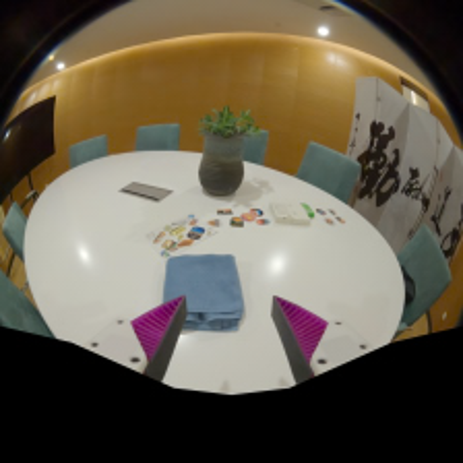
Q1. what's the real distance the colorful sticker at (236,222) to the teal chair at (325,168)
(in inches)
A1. Roughly 41.2 in

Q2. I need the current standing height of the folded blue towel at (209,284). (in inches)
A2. Roughly 1.8 in

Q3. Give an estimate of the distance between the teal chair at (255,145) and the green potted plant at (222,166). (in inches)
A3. Roughly 38.3 in

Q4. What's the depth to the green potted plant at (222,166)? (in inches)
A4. Roughly 27.3 in

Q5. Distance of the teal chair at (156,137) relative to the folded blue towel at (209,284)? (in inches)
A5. Roughly 68.2 in

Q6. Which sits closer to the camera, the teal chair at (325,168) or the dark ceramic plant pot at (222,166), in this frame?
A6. The dark ceramic plant pot

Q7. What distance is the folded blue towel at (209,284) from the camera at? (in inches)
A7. Roughly 16.0 in

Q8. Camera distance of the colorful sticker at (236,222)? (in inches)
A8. Roughly 26.3 in

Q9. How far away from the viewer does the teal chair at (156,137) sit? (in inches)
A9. Roughly 61.2 in

